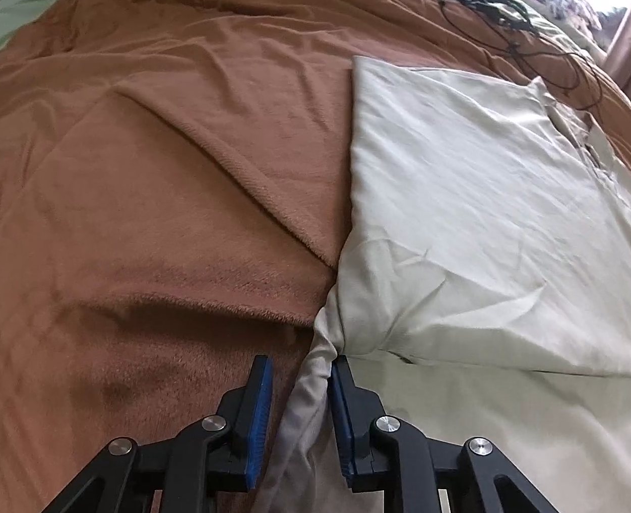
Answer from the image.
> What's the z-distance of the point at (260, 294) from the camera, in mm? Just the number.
141
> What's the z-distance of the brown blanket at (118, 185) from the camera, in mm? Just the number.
169
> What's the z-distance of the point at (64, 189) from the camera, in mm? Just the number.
164
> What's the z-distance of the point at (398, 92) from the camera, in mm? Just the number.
252
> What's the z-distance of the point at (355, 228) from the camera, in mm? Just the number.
150
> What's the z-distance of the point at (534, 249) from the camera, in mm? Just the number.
179
